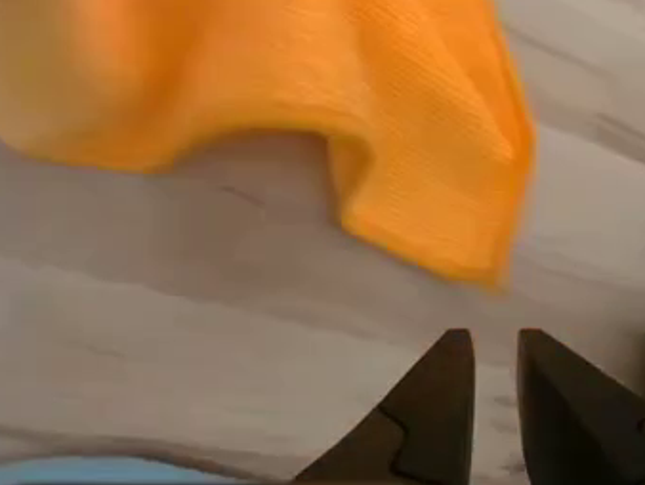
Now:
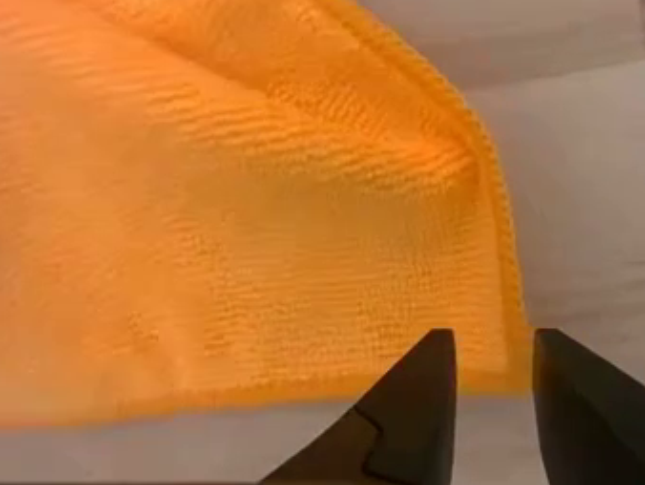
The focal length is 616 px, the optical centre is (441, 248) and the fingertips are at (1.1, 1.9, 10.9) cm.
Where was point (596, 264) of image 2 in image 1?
[525, 231]
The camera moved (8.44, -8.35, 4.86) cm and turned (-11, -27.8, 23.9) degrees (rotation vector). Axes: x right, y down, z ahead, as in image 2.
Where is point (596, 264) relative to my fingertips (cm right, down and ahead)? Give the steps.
Same point in image 1: (525, 231)
Lens distortion: small
With the camera's turn undone = (525, 231) rotated by (11, 27.8, -23.9) degrees = (833, -19)
Parallax in y = -19 - 264 = -283 px
Pixels from centre = -19 - 248 = -267 px
Depth = (focal length * move down - pixels from centre * move ahead) / parallax = (616 * (-8.35) - (-267) * 4.86) / (-283) = (-5143.6 - (-1297.62)) / (-283) = -3845.98 / (-283) = 13.6 cm
Right of the camera = (x - centre x) * depth / focal length = (596 - 441) * 13.6 / 616 = 3.4 cm
Down from the camera = (y - centre y) * depth / focal length = (264 - 248) * 13.6 / 616 = 0.4 cm
From the fingertips = (right, down, depth) - fingertips = (3.4, 0.4, 13.6) - (1.1, 1.9, 10.9) = (2.3, -1.5, 2.7) cm
Would the fingertips close on that exact spot? no
